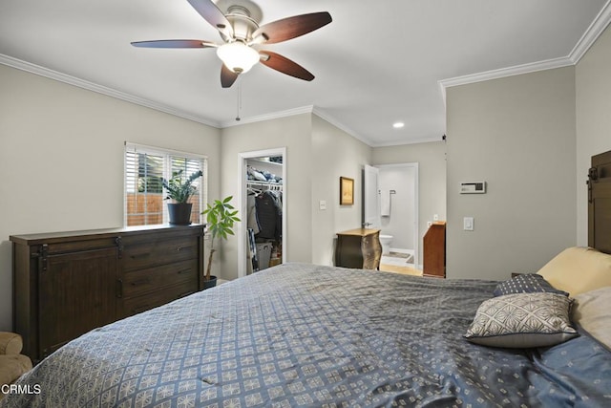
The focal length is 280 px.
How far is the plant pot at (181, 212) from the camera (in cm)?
340.4
